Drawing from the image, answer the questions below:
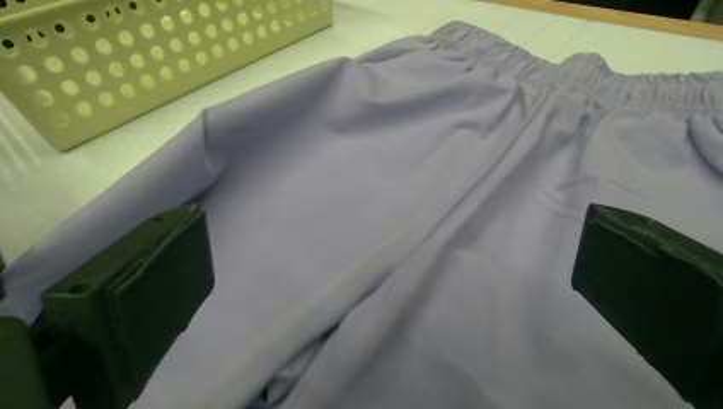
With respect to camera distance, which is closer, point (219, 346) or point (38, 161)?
point (219, 346)

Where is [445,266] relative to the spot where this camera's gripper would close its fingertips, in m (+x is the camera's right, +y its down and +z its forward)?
(0.029, 0.021, 0.052)

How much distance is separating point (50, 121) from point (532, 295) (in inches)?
11.70

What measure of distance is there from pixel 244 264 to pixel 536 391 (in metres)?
0.129

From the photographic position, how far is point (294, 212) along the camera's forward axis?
19.5 centimetres

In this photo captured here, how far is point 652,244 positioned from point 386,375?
9.6 centimetres

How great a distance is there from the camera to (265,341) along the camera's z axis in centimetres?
14.3

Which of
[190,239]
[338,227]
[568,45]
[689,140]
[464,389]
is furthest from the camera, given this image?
[568,45]

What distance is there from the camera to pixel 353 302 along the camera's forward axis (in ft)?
0.499

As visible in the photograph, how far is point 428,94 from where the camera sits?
10.55 inches

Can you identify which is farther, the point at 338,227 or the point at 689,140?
the point at 689,140

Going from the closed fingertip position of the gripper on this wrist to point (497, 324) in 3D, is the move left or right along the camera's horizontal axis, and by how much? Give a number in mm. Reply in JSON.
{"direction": "right", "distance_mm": 44}

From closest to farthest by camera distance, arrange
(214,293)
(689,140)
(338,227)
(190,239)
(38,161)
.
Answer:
(190,239) < (214,293) < (338,227) < (689,140) < (38,161)

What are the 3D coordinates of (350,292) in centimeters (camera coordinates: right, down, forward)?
(-0.4, 3.7, 15.6)

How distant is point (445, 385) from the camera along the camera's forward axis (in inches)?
5.12

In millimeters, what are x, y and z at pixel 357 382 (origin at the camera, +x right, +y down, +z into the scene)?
(-1, 64, 132)

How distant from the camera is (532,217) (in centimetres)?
18.1

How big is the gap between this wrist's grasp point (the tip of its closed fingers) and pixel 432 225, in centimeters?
7.4

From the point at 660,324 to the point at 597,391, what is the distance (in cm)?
7.4

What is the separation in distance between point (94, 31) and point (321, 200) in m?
0.183

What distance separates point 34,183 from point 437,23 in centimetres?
34.9

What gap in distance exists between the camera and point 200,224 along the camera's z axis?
0.081 meters

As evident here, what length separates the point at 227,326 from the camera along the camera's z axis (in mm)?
152

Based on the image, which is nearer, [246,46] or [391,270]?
[391,270]

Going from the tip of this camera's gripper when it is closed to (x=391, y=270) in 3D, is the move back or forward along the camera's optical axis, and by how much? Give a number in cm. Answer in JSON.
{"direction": "forward", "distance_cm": 5.2}

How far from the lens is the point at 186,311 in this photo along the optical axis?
0.250 feet

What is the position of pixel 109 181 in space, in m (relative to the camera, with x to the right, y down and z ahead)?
(-0.152, -0.014, 0.224)
